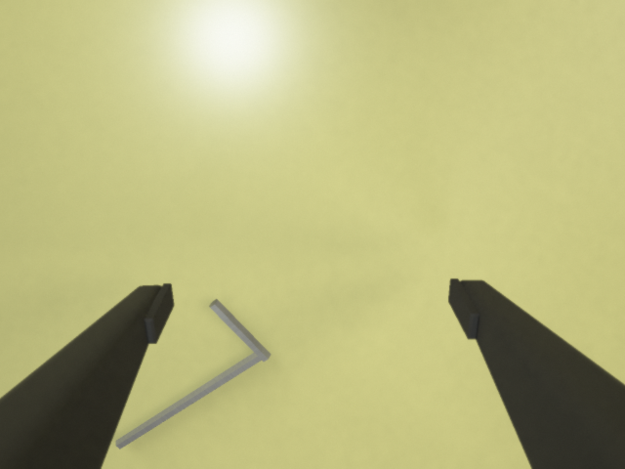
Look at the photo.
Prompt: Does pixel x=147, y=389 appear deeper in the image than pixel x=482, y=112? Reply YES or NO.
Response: YES

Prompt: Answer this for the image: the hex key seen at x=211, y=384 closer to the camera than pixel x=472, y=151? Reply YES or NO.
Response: NO

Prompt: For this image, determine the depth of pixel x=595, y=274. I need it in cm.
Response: 13.9 centimetres

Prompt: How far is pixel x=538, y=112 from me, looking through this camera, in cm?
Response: 12.2 centimetres

